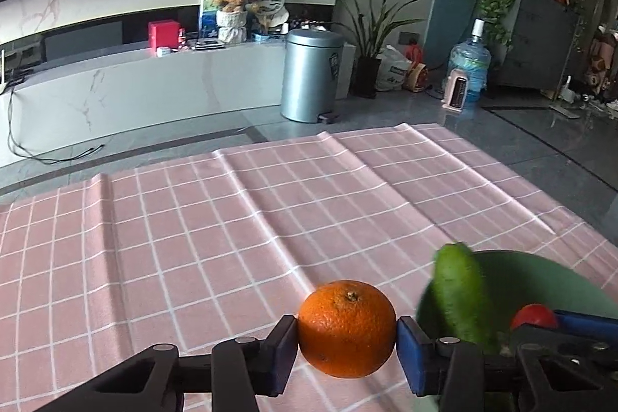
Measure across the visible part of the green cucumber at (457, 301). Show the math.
True size: about 3.2 cm
Endpoints: (438, 309), (486, 290)
Apparent size = sqrt((486 - 438)^2 + (309 - 290)^2) = 52 px
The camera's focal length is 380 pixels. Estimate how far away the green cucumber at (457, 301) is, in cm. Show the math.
Depth = focal length * true size / apparent size = 380 * 3.2 / 52 = 23.4 cm
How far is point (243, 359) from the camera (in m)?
0.09
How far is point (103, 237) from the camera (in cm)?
32.9
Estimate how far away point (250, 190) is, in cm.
43.6
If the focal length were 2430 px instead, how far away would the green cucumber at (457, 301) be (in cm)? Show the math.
Depth = focal length * true size / apparent size = 2430 * 3.2 / 52 = 149.5 cm
